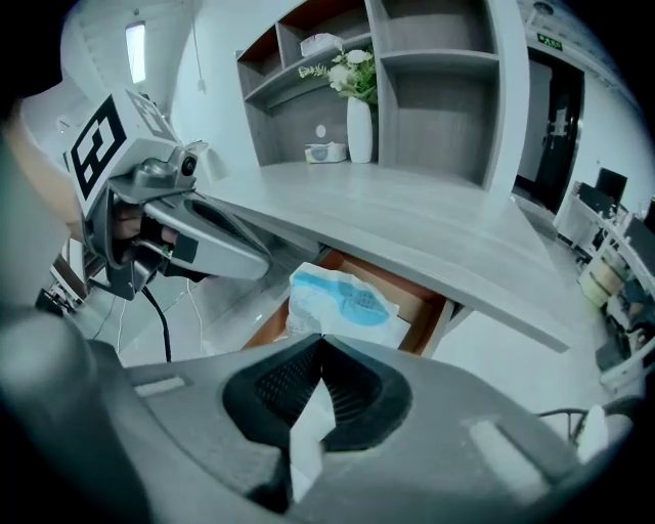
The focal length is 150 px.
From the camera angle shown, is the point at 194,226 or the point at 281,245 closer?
the point at 194,226

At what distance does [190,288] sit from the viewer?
2.430 ft

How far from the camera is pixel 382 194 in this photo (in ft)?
0.673

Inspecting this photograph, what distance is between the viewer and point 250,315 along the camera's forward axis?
2.926ft

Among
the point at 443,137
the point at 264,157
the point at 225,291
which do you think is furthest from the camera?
the point at 225,291

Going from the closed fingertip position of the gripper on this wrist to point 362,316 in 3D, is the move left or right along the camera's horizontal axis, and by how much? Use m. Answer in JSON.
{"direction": "right", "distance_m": 0.037}

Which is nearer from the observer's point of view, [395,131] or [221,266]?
[221,266]

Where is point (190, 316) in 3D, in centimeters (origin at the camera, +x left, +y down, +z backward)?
(81.2, 33.7, -73.6)

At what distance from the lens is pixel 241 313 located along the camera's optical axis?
0.897 meters

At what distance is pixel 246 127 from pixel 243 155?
224 millimetres

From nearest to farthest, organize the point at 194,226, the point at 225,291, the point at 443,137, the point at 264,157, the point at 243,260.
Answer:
the point at 194,226
the point at 243,260
the point at 443,137
the point at 264,157
the point at 225,291

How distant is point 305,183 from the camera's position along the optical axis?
0.292m

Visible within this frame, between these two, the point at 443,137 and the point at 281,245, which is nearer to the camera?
the point at 443,137

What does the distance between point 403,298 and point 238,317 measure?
0.982 metres

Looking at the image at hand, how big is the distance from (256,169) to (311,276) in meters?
0.713

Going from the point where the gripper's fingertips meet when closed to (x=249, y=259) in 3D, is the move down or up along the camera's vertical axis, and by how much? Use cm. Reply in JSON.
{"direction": "up", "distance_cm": 5.4}

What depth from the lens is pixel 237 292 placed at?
3.073 feet

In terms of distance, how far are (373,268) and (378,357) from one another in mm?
187

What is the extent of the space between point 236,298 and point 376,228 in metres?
1.060

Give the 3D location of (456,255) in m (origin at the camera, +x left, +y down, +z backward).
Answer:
(-0.106, -0.005, -0.103)

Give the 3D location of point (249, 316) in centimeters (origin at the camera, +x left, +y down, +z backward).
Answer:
(47.6, 34.9, -88.7)

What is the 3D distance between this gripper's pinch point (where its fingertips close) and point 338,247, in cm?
7.4

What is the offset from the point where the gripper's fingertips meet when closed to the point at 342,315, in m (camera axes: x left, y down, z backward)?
(-0.021, -0.008, -0.016)

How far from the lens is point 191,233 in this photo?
3.15 inches

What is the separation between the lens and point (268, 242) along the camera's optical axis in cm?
85.3

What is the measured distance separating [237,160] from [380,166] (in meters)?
1.190

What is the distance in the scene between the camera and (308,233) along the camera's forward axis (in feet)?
0.513
